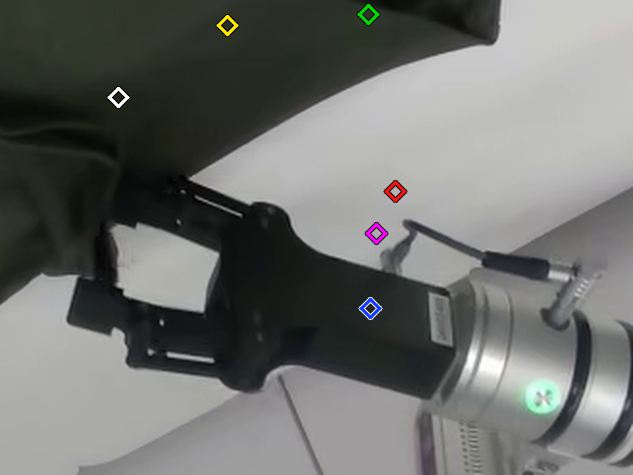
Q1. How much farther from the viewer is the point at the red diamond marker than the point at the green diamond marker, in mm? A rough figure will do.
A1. approximately 176mm

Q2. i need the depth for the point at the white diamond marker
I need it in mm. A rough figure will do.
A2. approximately 450mm

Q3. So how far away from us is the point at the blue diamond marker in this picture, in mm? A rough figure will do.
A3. approximately 469mm

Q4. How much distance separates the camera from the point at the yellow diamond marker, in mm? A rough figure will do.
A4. approximately 441mm

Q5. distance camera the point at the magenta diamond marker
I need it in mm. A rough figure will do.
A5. approximately 681mm

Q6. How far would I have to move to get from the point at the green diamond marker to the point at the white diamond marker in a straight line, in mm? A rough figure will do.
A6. approximately 103mm

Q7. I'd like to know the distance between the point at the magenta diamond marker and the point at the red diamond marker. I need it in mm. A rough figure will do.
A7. approximately 46mm

